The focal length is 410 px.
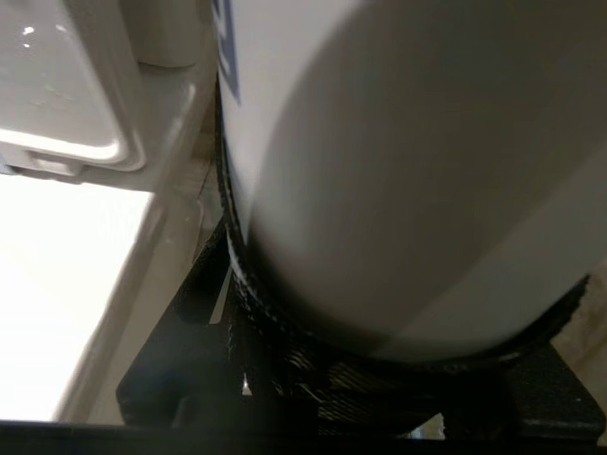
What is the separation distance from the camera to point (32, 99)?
20.4 centimetres

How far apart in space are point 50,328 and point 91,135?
117 millimetres

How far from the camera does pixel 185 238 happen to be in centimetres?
33.3

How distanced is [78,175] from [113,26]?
0.126 m

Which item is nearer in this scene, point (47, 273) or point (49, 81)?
point (49, 81)

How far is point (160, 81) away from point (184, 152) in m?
0.054

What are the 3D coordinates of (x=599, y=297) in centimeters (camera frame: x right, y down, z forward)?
(54.6, 13.0, 74.7)

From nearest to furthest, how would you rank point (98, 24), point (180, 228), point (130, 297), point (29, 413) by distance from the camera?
point (98, 24) < point (29, 413) < point (130, 297) < point (180, 228)

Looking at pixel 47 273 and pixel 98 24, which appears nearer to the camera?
pixel 98 24

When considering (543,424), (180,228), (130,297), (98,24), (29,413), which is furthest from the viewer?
(180,228)

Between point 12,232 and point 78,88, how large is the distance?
4.69 inches

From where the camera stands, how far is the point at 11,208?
0.847 feet

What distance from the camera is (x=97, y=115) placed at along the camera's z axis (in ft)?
0.685

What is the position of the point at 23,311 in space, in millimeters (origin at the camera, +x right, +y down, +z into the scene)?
(-167, 50, 239)

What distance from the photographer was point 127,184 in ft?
0.900

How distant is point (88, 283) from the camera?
25.1cm

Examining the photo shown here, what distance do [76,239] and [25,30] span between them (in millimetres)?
130

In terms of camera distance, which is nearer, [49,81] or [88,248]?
[49,81]

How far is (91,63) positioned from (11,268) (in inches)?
5.75

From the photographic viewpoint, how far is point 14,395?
0.223 metres

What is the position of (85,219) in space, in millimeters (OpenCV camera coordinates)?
(-143, -5, 264)

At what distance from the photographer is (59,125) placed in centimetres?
21.8

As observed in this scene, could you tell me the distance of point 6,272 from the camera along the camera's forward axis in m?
0.245
